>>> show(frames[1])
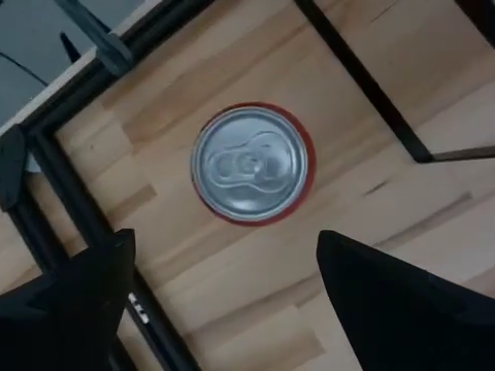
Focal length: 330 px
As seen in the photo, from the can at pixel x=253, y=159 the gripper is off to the left.
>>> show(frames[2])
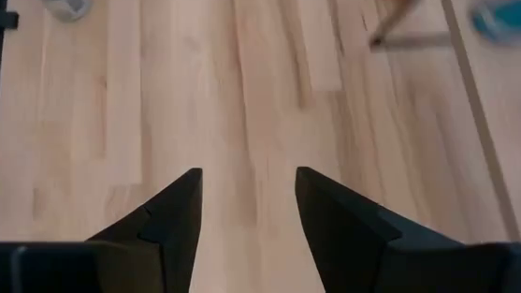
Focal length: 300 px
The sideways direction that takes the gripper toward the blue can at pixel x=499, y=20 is right.
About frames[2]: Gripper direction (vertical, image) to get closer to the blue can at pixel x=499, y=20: up.
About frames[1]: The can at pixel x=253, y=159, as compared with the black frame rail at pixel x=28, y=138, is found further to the right in the image.
